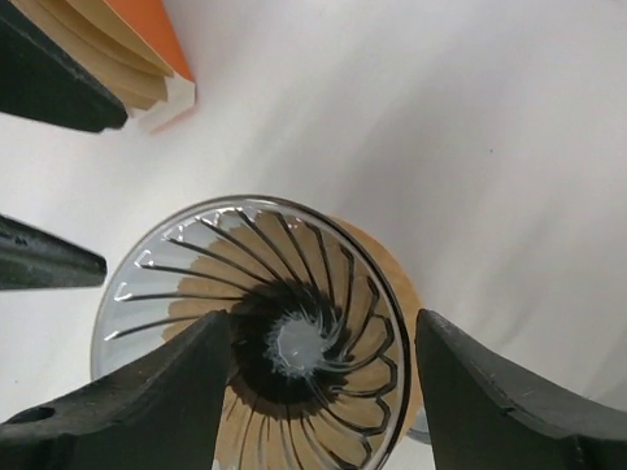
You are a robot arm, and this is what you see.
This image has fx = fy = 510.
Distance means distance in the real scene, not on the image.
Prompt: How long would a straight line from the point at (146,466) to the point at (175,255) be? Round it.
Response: Roughly 12 centimetres.

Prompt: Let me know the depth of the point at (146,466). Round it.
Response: Roughly 8 centimetres.

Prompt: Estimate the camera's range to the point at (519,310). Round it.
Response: Roughly 29 centimetres.

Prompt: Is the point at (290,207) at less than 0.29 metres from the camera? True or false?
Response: True.

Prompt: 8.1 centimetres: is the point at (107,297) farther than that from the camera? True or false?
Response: True.

